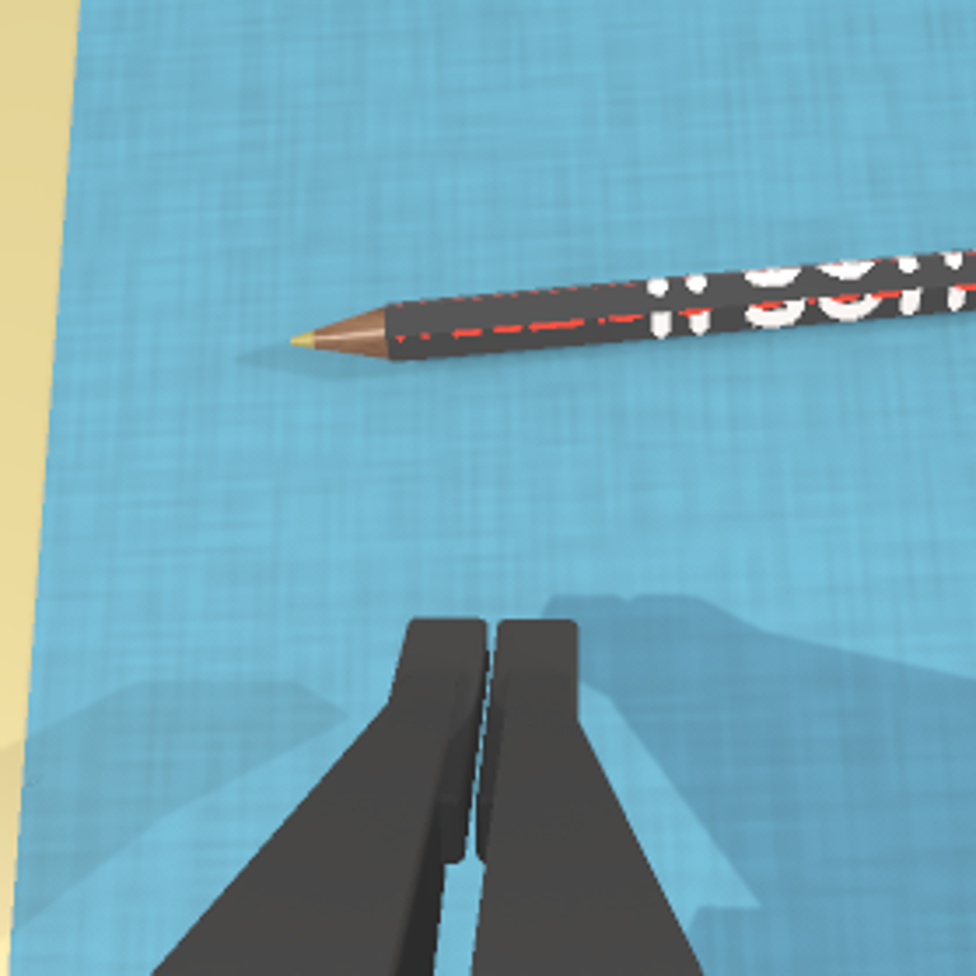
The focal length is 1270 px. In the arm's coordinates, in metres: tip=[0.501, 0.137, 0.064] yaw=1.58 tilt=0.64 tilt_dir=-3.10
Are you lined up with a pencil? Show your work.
Pencil: pixel (830, 292)
Spot straight below the gripper: (504, 662)
Gap right in the image: about 0.044 m
Gap up in the image: about 0.051 m
Image right, in the arm's axes = (cos(yaw), sin(yaw)) = (cos(1.58), sin(1.58)) = (-0.009, 1.000)
Image up, in the arm's axes = (-sin(yaw), cos(yaw)) = (-1.000, -0.009)
Move = gap right * image right + gap up * image up = 0.044 * (-0.009, 1.000) + 0.051 * (-1.000, -0.009) = (-0.051, 0.044) m
Goal = tip + move = (0.501, 0.137) + (-0.051, 0.044) = (0.450, 0.181) m
Length of the move = sqrt((-0.051)^2 + 0.044^2) = 0.067 m
Lined up (within 0.02 m)? 0.067 >= 0.02, so no
